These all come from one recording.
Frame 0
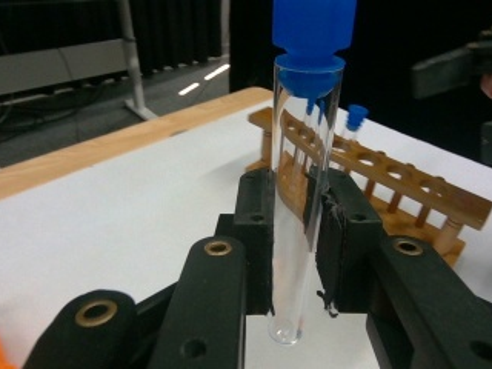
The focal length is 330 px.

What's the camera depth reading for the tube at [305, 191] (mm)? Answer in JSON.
{"value_mm": 75}
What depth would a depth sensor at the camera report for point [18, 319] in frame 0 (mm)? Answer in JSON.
{"value_mm": 259}
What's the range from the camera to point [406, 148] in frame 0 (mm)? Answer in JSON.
{"value_mm": 488}
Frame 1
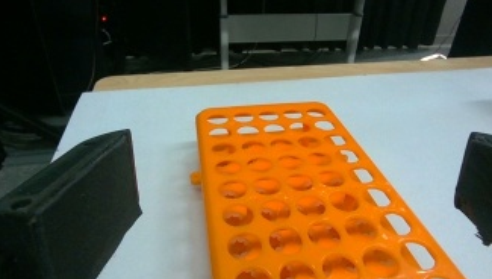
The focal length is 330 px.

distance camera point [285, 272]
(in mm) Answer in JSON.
{"value_mm": 168}
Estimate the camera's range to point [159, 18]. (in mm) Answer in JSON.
{"value_mm": 1704}
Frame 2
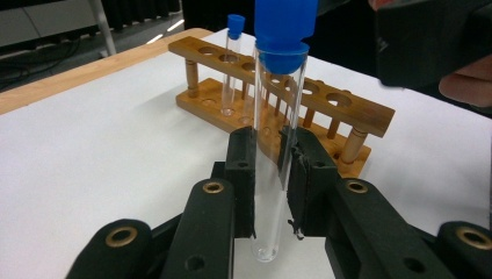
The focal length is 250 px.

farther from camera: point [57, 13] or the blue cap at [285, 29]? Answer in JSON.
{"value": "point [57, 13]"}
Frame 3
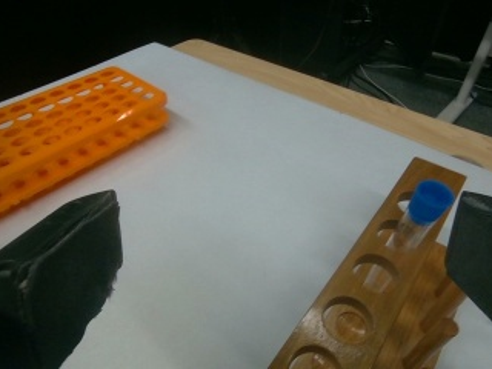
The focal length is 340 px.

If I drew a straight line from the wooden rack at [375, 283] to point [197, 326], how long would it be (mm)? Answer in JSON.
{"value_mm": 132}
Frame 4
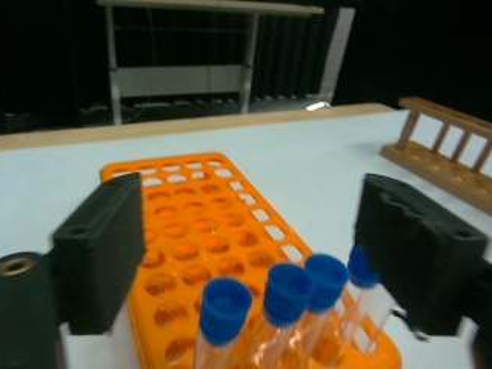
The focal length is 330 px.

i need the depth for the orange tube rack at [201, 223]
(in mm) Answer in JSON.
{"value_mm": 249}
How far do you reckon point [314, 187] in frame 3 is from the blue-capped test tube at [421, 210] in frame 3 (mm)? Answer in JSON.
{"value_mm": 181}
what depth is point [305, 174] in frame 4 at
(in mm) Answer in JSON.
{"value_mm": 431}
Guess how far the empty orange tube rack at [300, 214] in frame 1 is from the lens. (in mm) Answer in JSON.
{"value_mm": 195}
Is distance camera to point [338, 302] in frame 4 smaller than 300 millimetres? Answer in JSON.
{"value": true}
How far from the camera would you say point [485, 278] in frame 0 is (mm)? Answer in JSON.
{"value_mm": 303}
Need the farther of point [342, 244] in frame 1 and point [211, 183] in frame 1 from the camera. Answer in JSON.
{"value": "point [211, 183] in frame 1"}
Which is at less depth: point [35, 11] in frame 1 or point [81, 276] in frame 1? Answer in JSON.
{"value": "point [81, 276] in frame 1"}
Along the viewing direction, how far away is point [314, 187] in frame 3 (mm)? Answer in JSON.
{"value_mm": 336}
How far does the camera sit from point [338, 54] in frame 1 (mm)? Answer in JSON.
{"value_mm": 2291}
